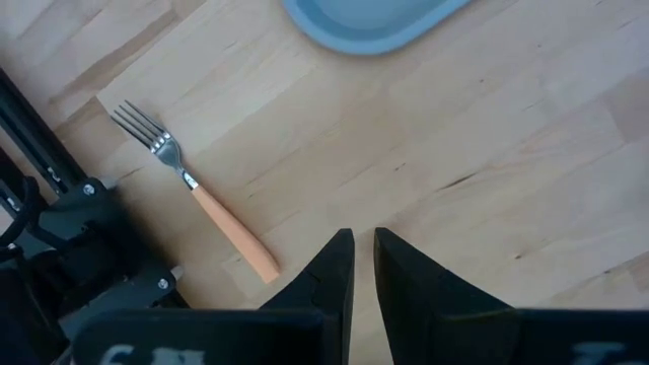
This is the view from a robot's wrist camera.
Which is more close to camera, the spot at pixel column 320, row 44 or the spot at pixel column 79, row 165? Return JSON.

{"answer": "spot at pixel column 320, row 44"}

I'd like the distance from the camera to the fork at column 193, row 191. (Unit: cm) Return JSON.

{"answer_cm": 29.1}

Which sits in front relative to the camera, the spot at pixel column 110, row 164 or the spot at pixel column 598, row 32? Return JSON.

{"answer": "spot at pixel column 598, row 32"}

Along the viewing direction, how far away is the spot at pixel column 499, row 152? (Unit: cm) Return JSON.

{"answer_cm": 26.8}

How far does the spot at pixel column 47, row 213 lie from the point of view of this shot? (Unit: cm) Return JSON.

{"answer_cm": 28.6}

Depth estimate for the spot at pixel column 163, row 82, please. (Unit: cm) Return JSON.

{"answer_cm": 27.9}

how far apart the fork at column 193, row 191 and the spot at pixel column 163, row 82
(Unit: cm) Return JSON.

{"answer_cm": 9.6}

